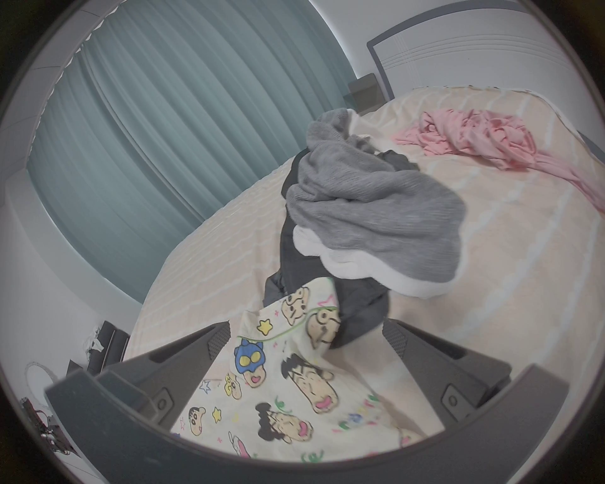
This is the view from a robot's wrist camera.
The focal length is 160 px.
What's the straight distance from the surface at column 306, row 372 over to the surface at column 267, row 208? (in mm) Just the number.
472

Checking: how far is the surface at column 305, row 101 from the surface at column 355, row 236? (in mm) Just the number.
1328

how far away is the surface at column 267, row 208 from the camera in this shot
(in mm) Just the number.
518

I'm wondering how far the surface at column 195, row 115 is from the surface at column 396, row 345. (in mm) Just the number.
1429

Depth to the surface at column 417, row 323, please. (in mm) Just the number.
127

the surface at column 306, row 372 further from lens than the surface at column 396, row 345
yes

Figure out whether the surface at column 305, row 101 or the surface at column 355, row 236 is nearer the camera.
surface at column 355, row 236

